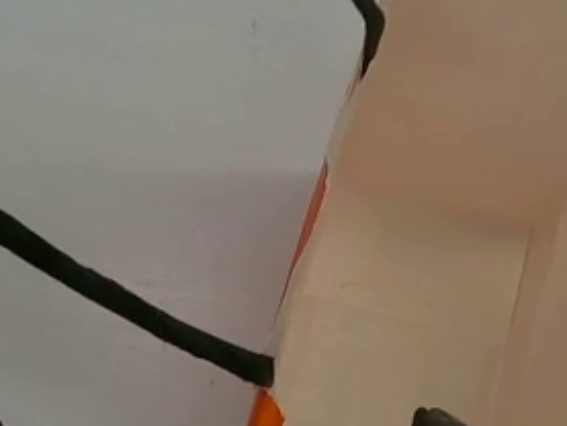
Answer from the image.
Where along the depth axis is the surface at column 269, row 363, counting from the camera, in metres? 0.404 m, roughly.
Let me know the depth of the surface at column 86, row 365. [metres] 0.405 m, roughly.
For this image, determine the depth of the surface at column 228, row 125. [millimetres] It's about 446 mm away.
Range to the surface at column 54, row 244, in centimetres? It's 42.3 cm away.
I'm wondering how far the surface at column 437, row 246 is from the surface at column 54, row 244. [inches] It comes to 8.0 in.
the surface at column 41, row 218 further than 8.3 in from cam yep
